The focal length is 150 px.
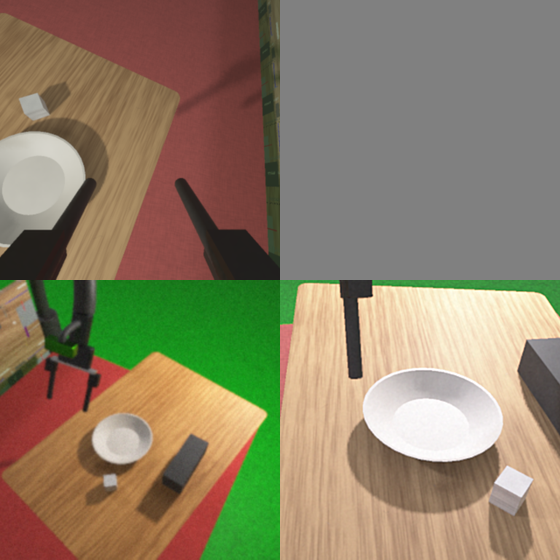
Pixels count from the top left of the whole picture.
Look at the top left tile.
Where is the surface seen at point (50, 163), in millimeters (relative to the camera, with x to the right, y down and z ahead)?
(-143, 38, 239)

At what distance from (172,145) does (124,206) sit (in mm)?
137

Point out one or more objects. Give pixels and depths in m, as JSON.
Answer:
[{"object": "cube", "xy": [34, 106], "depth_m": 0.236}, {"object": "plate", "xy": [20, 186], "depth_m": 0.224}]

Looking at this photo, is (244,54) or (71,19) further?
(244,54)

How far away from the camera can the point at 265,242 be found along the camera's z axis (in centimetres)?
27.0

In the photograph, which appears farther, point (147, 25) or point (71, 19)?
point (147, 25)

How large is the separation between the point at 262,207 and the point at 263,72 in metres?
0.466

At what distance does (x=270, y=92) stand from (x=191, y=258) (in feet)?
1.697

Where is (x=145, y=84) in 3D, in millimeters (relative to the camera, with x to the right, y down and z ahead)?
(11, -113, 317)

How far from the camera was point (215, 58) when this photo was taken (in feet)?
1.226

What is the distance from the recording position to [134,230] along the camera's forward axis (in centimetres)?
23.8

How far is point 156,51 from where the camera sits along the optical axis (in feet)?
1.141

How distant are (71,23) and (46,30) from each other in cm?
5.5

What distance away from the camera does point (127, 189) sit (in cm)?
25.3

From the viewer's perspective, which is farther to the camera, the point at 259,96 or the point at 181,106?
the point at 259,96

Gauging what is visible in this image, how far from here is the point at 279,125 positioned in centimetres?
42.4

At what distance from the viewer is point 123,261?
0.225 meters

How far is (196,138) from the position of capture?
11.95 inches
